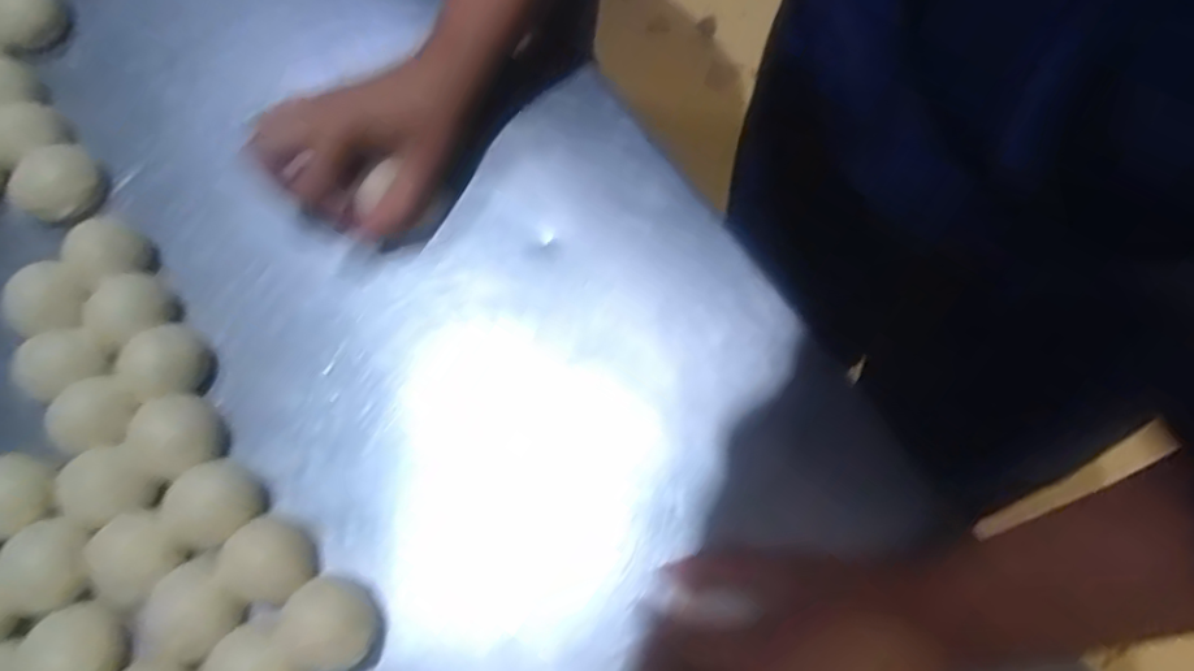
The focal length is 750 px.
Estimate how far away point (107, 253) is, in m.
0.41
